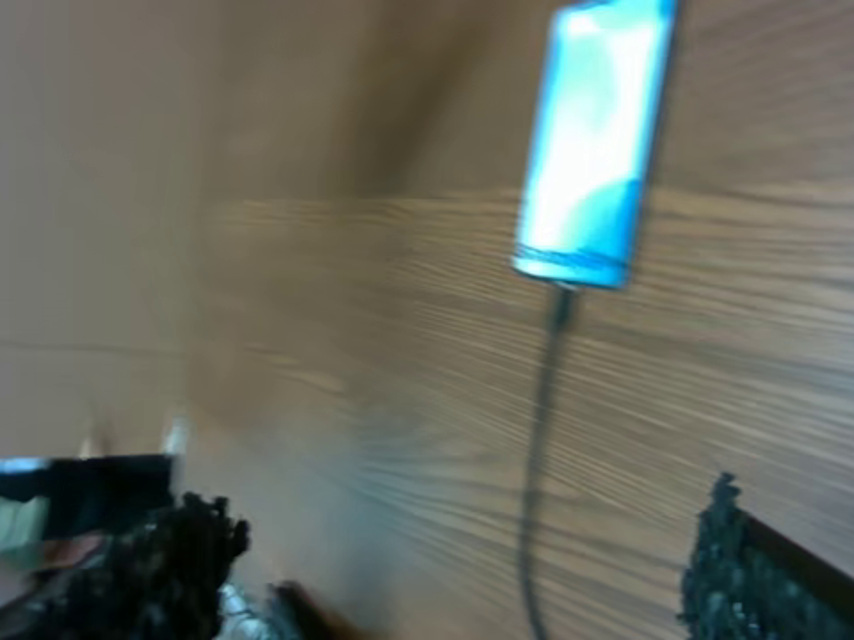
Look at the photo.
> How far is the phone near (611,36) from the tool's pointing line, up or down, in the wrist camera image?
Up: 3.2 in.
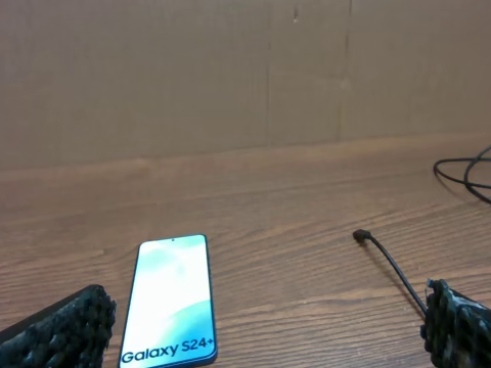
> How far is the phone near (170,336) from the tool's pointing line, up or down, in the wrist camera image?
Down: 6.3 in.
